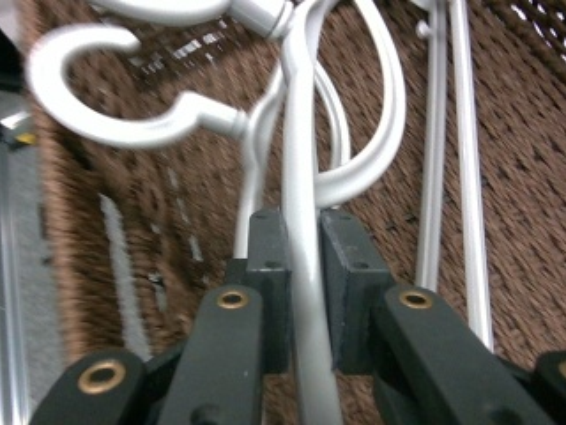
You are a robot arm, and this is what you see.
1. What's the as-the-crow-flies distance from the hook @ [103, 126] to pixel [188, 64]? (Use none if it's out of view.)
I get 6.8 inches.
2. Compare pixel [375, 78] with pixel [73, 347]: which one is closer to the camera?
pixel [73, 347]
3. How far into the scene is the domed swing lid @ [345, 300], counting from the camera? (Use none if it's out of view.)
none
